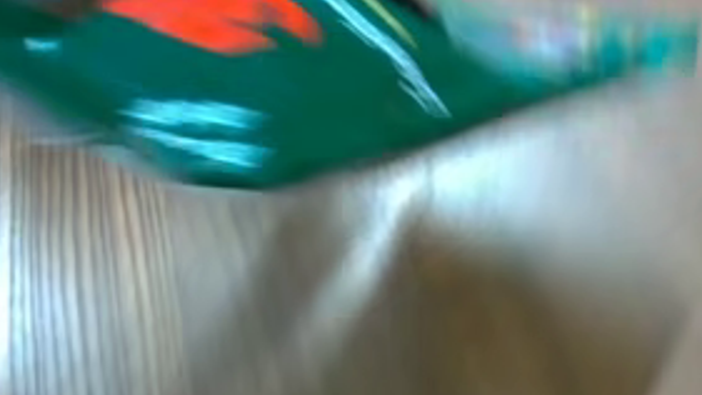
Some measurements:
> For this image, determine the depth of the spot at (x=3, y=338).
16.7 inches or so.
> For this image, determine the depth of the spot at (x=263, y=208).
18.1 inches or so.
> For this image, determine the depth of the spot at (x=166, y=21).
8.0 inches or so.
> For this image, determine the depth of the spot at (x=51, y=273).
17.5 inches or so.
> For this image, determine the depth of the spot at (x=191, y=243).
17.7 inches or so.
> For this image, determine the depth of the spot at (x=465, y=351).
15.8 inches or so.
